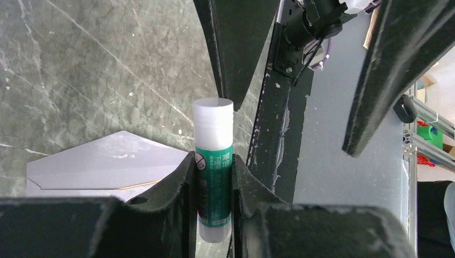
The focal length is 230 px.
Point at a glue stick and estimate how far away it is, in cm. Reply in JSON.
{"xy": [213, 108], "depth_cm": 10.2}
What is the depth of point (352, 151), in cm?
8.4
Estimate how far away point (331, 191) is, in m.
0.517
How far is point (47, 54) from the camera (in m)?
0.315
